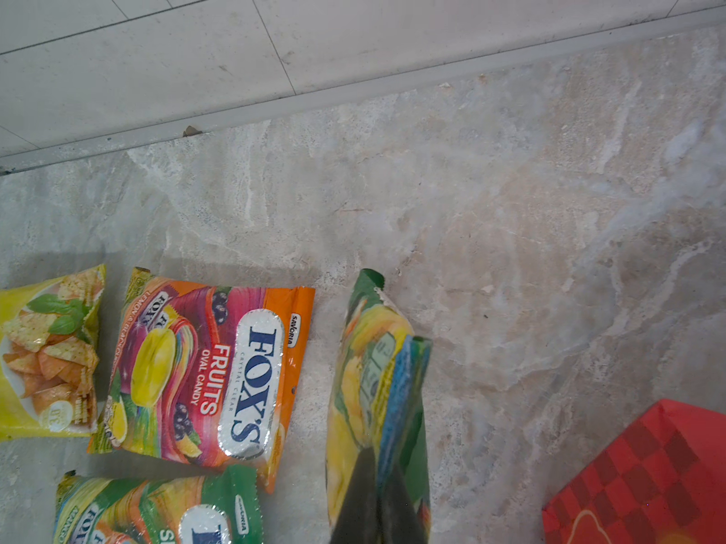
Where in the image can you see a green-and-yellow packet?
(375, 376)

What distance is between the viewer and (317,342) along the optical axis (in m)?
0.229

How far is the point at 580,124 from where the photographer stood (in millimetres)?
222

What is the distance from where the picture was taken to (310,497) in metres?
0.211

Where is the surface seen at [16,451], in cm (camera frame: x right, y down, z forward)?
(-29.1, 14.2, 25.9)

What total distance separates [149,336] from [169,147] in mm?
166

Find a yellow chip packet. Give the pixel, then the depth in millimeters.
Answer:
(21, 363), 224 millimeters

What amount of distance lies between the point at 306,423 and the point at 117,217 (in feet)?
0.803

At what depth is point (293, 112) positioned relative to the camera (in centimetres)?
27.1

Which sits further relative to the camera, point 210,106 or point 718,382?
point 210,106

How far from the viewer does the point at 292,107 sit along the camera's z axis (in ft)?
0.892

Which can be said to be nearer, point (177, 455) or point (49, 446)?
point (177, 455)

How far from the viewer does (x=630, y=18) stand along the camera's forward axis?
9.10 inches

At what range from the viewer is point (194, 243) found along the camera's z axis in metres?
0.266

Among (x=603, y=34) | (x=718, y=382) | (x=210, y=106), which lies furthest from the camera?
(x=210, y=106)

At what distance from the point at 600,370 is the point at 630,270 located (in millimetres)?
66

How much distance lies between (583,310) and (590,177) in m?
0.090

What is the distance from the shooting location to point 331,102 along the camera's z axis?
10.44 inches

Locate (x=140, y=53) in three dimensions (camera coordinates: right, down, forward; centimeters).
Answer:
(-18.5, -17.0, 26.9)
